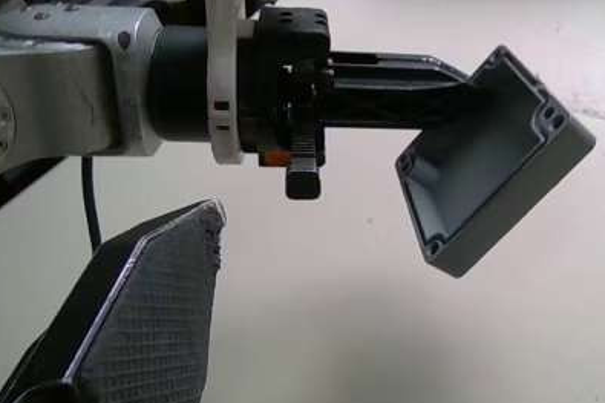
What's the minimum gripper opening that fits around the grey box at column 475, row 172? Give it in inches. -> 2.6 in.
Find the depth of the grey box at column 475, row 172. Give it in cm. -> 21.2 cm.
